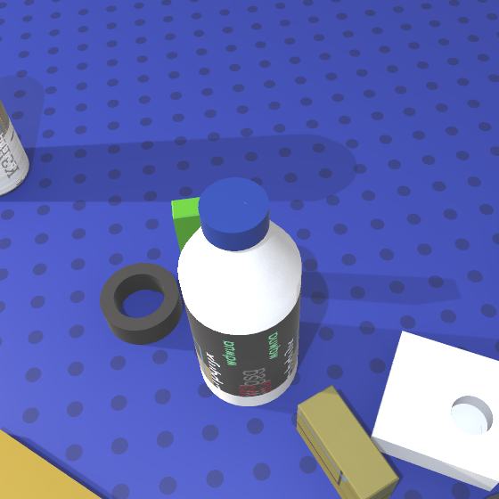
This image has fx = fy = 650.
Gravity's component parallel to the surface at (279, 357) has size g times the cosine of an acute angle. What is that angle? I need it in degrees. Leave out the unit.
0

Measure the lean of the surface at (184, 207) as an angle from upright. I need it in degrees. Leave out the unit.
90

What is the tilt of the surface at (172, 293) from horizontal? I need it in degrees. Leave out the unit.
0

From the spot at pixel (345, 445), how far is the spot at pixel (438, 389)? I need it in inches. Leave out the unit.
3

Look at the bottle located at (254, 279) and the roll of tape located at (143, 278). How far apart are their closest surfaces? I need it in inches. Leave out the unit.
1

